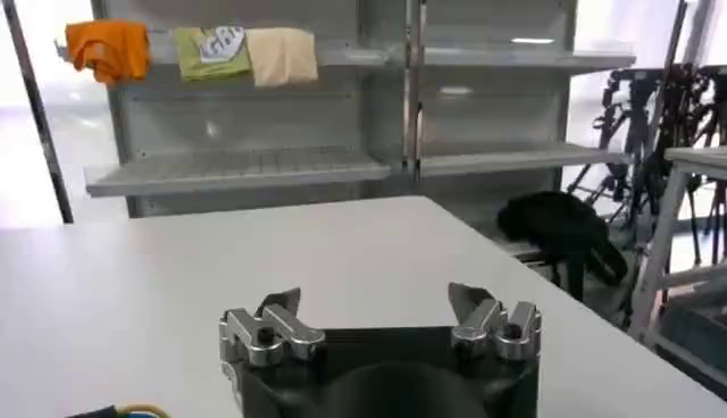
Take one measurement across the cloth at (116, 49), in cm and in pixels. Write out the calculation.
True size ≈ 18.9 cm
Endpoints: (70, 56), (147, 46)
Size in the image = √((147 - 70)² + (56 - 46)²) = 78 px
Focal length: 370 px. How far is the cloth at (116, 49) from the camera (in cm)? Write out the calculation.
Depth = focal length × true size / size in the image = 370 × 18.9 / 78 = 89.7 cm
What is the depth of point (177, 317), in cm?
34.1
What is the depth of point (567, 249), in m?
1.321
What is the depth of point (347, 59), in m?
1.131
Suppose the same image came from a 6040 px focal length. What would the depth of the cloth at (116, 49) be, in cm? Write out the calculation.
Depth = focal length × true size / size in the image = 6040 × 18.9 / 78 = 1463.5 cm
